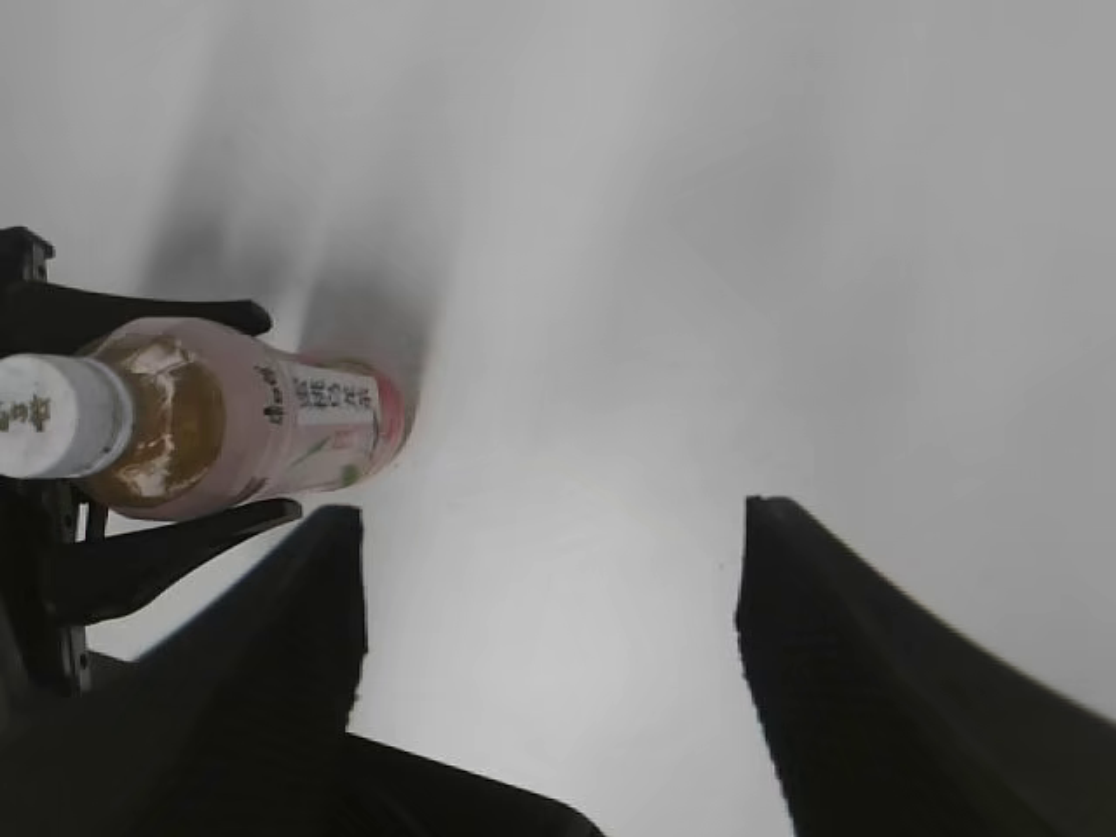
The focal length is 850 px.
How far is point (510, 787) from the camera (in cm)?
41.5
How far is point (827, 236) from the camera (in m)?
0.390
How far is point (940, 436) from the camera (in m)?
0.385
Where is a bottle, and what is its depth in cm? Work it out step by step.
Position in the image: (229, 429)
Endpoints: (204, 319), (204, 515)
Size in pixels = 515 - 319 = 196 px
Actual size ≈ 5.8 cm
Depth = focal length · actual size / size in pixels = 850 · 5.8 / 196 = 25.2 cm
